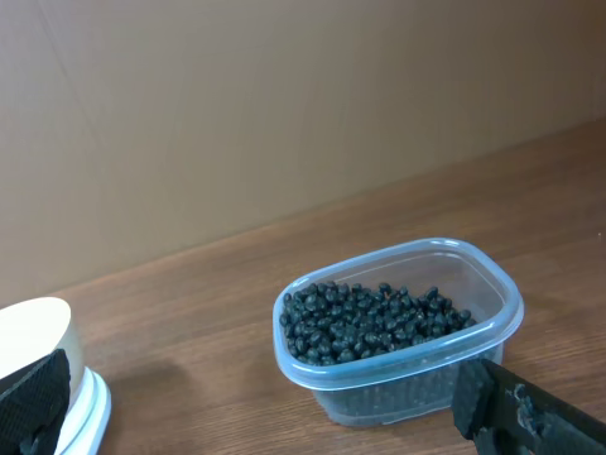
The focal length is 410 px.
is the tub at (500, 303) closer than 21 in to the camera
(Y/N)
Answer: Y.
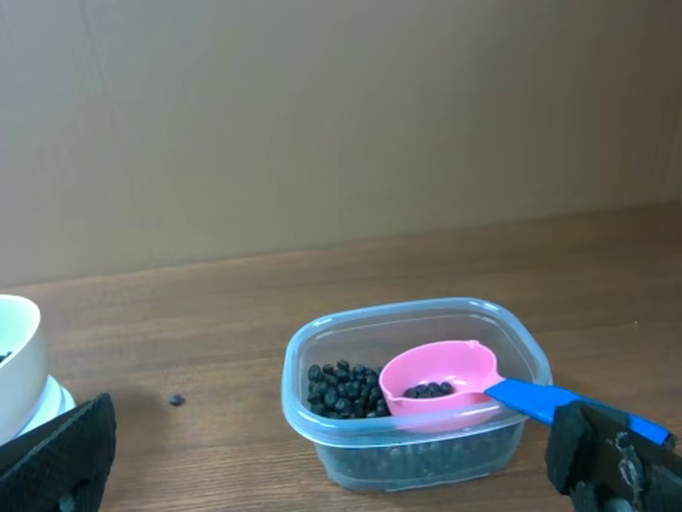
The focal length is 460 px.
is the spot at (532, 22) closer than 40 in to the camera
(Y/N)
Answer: Y.
